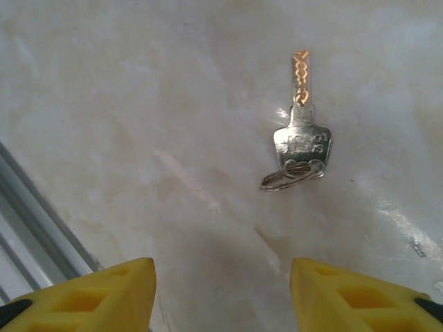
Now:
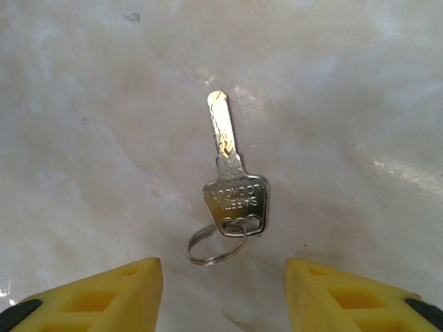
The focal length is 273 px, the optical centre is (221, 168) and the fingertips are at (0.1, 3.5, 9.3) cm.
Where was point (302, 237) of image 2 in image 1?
[351, 174]
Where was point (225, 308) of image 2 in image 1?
[258, 222]
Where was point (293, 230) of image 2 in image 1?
[346, 167]
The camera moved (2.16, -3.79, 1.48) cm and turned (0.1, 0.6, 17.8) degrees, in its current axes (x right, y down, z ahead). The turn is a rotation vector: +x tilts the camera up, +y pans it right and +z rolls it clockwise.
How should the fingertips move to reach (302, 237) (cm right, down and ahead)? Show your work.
In image 1: (351, 174)
Lens distortion: small
Without the rotation = (351, 174) rotated by (-0.1, -0.6, -17.8) degrees = (343, 135)
Parallax in y = 135 - 237 = -102 px
Pixels from centre = 135 - 168 = -33 px
Depth = (focal length × move down - pixels from centre × move ahead) / parallax = (273 × (-3.79) - (-33) × 1.48) / (-102) = (-1034.67 - (-48.84)) / (-102) = -985.83 / (-102) = 9.7 cm
Right of the camera = (x - centre x) × depth / focal length = (302 - 221) × 9.7 / 273 = 2.9 cm
Down from the camera = (y - centre y) × depth / focal length = (237 - 168) × 9.7 / 273 = 2.5 cm
Offset = (right, down, depth) - fingertips = (2.9, 2.5, 9.7) - (0.1, 3.5, 9.3) = (2.8, -1.0, 0.4) cm
Would the fingertips close on that exact spot? maybe
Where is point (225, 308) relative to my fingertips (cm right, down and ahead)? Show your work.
In image 1: (258, 222)
Lens distortion: small
Without the rotation = (258, 222) rotated by (-0.1, -0.6, -17.8) degrees = (270, 209)
Parallax in y = 209 - 308 = -99 px
Pixels from centre = 209 - 168 = 41 px
Depth = (focal length × move down - pixels from centre × move ahead) / parallax = (273 × (-3.79) - 41 × 1.48) / (-99) = (-1034.67 - 60.68) / (-99) = -1095.35 / (-99) = 11.1 cm
Right of the camera = (x - centre x) × depth / focal length = (225 - 221) × 11.1 / 273 = 0.2 cm
Down from the camera = (y - centre y) × depth / focal length = (308 - 168) × 11.1 / 273 = 5.7 cm
Offset = (right, down, depth) - fingertips = (0.2, 5.7, 11.1) - (0.1, 3.5, 9.3) = (0.1, 2.2, 1.8) cm
Would the fingertips close on that exact spot? no
